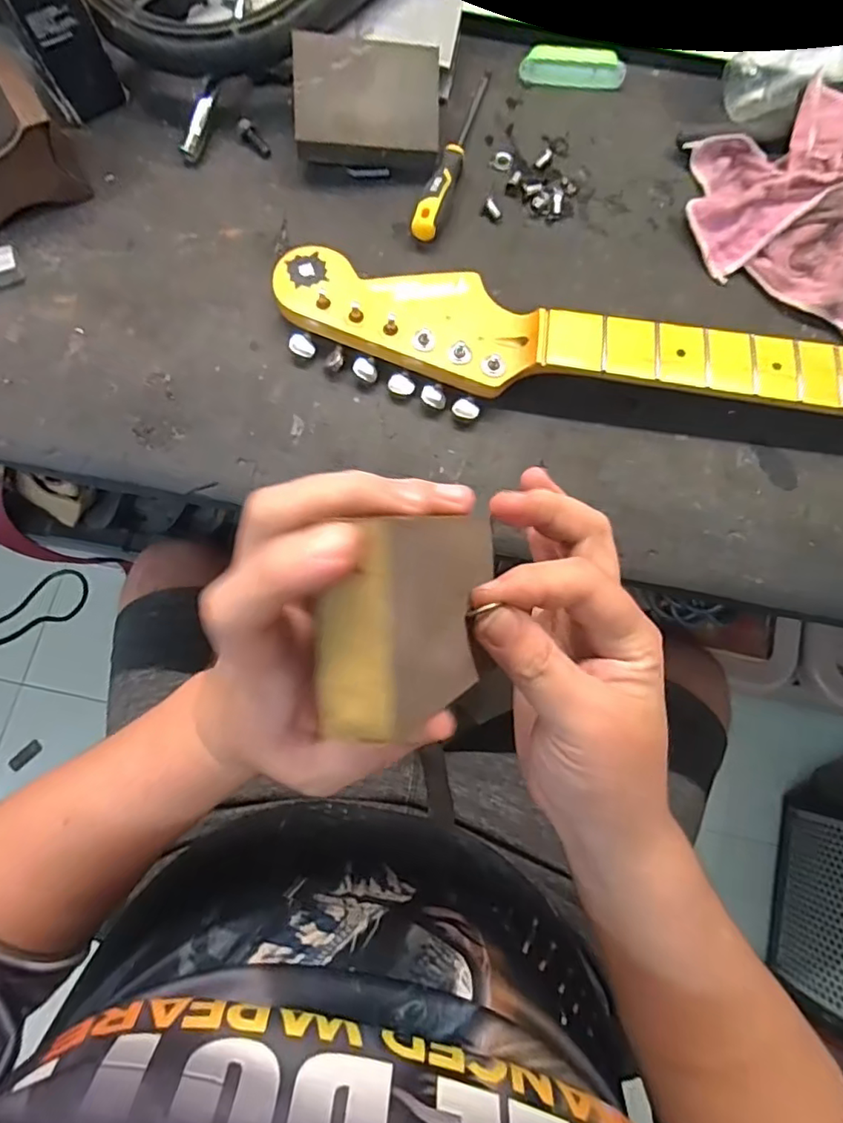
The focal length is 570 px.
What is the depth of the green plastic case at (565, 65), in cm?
44.6
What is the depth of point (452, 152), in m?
0.408
